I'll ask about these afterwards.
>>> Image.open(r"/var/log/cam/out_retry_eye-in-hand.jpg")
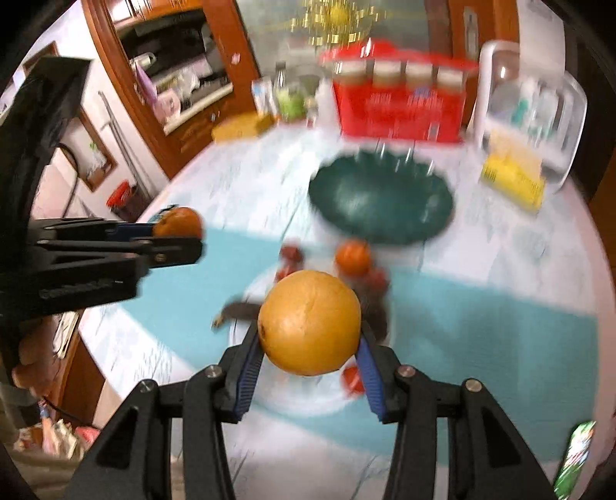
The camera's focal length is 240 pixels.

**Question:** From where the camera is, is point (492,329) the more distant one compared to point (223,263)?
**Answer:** no

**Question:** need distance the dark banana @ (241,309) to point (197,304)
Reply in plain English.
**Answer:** The distance separating the dark banana @ (241,309) and point (197,304) is roughly 9.5 centimeters.

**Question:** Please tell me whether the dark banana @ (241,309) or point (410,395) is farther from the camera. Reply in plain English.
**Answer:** Of the dark banana @ (241,309) and point (410,395), the one sitting further away is the dark banana @ (241,309).

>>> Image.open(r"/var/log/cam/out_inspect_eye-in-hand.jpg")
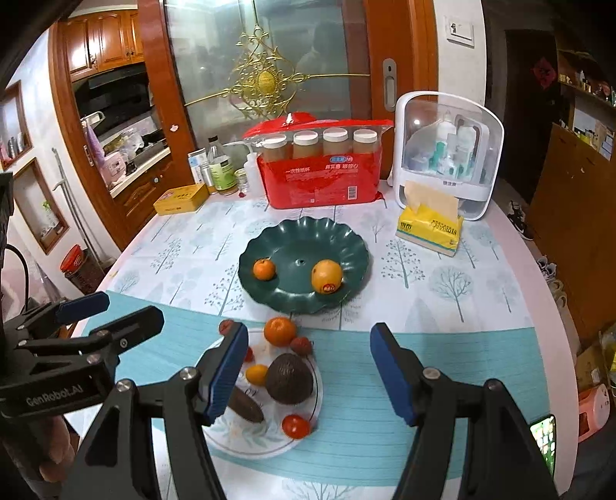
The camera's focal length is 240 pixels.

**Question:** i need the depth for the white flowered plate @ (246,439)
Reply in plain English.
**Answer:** Seen from the camera, the white flowered plate @ (246,439) lies at a depth of 23.8 centimeters.

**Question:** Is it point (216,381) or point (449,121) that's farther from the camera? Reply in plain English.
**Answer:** Of point (216,381) and point (449,121), the more remote from the camera is point (449,121).

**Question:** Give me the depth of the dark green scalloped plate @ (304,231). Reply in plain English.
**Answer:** The distance between the lens and the dark green scalloped plate @ (304,231) is 49.8 centimeters.

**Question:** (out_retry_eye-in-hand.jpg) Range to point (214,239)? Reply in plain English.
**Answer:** The distance from the camera to point (214,239) comes out to 38.8 centimeters.

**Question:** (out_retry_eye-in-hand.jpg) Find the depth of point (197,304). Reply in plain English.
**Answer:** Looking through the camera, point (197,304) is about 31.8 centimeters away.

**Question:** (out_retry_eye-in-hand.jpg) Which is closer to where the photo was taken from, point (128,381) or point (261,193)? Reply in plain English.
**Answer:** Comparing point (128,381) and point (261,193), the smaller distance from the camera belongs to point (128,381).

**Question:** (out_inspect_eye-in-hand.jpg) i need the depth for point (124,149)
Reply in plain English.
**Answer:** From where the picture was taken, point (124,149) is about 111.8 centimeters away.

